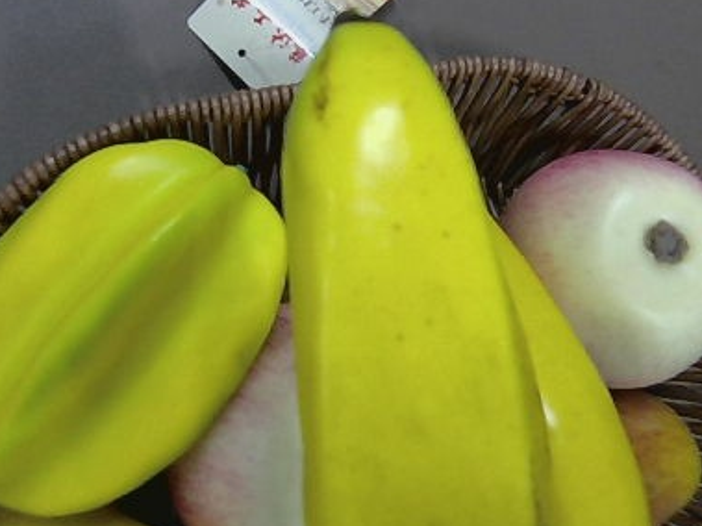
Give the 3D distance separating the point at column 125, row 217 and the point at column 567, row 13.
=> 22.5 cm
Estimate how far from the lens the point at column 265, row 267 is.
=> 22.7 cm
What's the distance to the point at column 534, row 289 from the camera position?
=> 24.6 cm
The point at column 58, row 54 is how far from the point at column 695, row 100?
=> 27.2 cm
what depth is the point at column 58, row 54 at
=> 27.4 cm
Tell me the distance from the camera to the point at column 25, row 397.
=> 19.9 cm
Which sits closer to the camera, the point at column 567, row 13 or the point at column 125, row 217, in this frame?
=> the point at column 125, row 217
